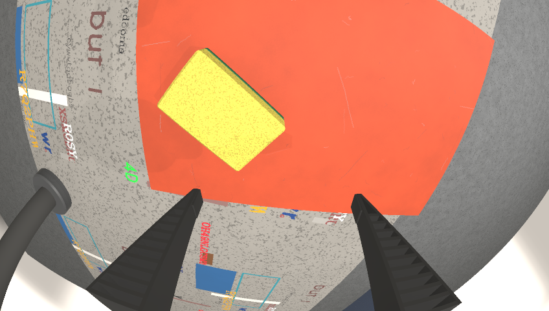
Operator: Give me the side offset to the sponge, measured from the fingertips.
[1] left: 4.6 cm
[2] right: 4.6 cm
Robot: 1
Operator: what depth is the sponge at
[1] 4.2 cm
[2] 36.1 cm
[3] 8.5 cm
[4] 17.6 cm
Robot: 4
